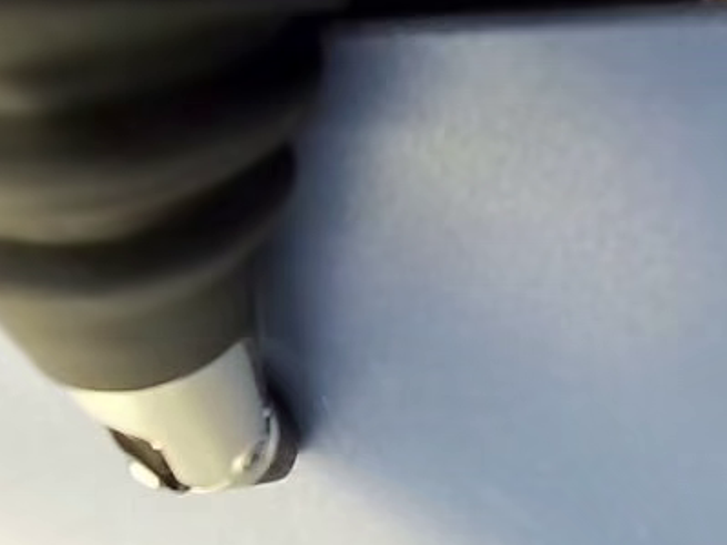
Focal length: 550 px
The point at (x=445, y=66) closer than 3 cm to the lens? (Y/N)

N

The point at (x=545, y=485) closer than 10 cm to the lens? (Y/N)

Y

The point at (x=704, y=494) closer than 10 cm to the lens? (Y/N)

Y

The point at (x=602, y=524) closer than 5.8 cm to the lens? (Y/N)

N

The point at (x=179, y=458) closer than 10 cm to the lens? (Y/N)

Y

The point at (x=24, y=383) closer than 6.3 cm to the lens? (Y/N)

N

